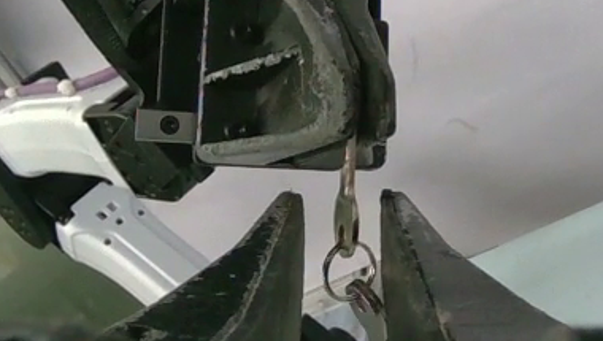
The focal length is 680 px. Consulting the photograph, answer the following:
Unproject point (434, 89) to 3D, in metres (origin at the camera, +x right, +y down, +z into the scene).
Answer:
(0.145, -0.088, 0.732)

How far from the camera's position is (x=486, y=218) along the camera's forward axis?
31.37 inches

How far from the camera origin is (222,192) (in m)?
0.84

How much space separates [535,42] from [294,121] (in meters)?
0.59

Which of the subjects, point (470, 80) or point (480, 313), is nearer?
point (480, 313)

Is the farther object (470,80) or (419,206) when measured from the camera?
(419,206)

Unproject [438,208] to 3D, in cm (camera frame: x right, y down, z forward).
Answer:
(16.3, 4.4, 80.1)

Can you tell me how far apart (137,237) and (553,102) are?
0.45 m

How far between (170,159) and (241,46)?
0.15 meters

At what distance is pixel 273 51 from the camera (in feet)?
0.63

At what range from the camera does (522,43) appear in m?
0.69

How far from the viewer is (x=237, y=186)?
0.83 metres

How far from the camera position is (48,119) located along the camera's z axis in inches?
17.22

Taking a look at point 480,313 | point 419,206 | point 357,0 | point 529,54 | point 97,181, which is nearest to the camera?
point 480,313

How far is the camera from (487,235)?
807 millimetres

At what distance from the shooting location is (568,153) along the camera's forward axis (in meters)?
0.74

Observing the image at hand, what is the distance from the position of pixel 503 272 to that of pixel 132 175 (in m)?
0.44
